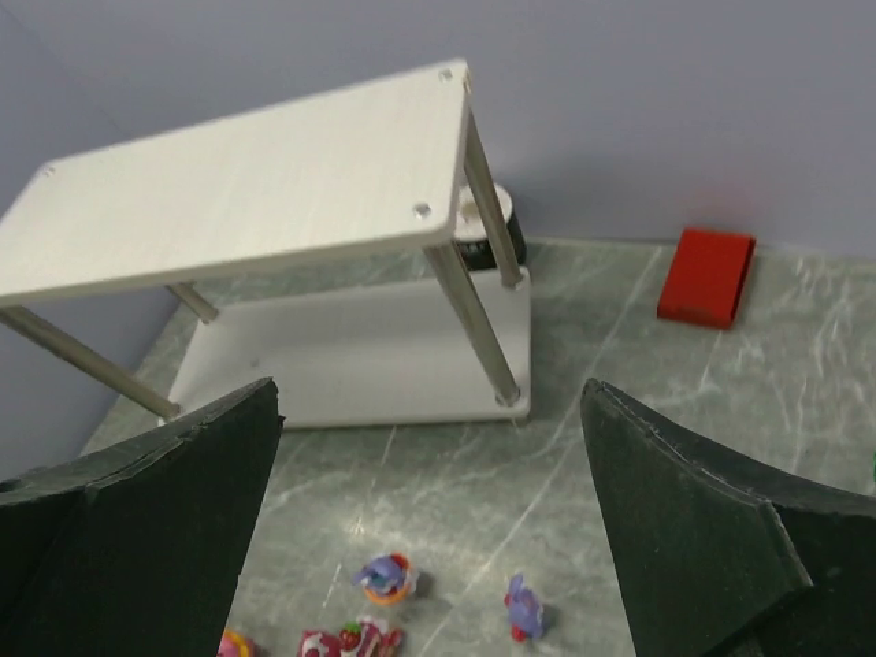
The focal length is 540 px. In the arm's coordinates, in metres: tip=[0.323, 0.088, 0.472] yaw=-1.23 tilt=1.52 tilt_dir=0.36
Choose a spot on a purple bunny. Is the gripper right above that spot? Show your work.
Purple bunny: pixel (524, 608)
Where the gripper would land: (592, 628)
Offset right in the image: about -0.052 m
Offset up in the image: about 0.011 m
Image right, in the arm's axes = (cos(yaw), sin(yaw)) = (cos(-1.23), sin(-1.23)) = (0.334, -0.942)
Image up, in the arm's axes = (-sin(yaw), cos(yaw)) = (0.942, 0.334)
Move = offset right * image right + offset up * image up = -0.052 * (0.334, -0.942) + 0.011 * (0.942, 0.334) = (-0.007, 0.053) m
New position = tip + move = (0.323, 0.088) + (-0.007, 0.053) = (0.316, 0.141) m
Length of the move = sqrt((-0.007)^2 + 0.053^2) = 0.053 m
Lined up (within 0.02 m)? 0.053 >= 0.02, so no
